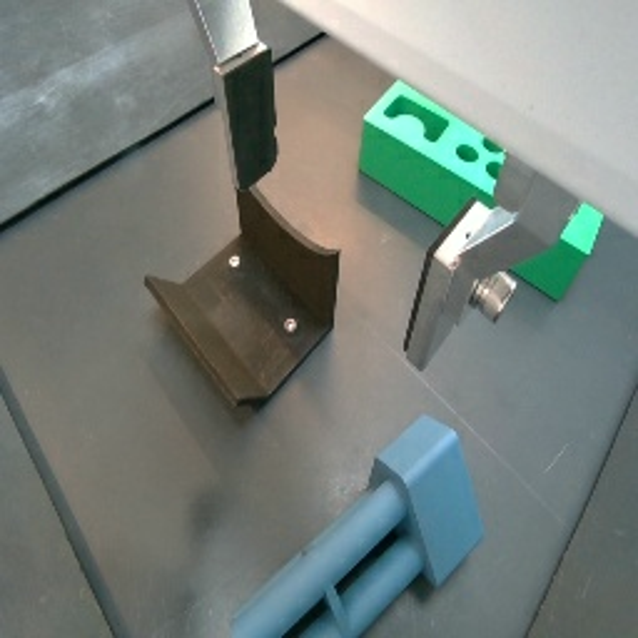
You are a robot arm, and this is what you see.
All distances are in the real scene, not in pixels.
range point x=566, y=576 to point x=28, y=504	35.1 cm
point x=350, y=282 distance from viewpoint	36.8 cm
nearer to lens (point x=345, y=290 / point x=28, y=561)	point x=28, y=561
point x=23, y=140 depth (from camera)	39.0 cm
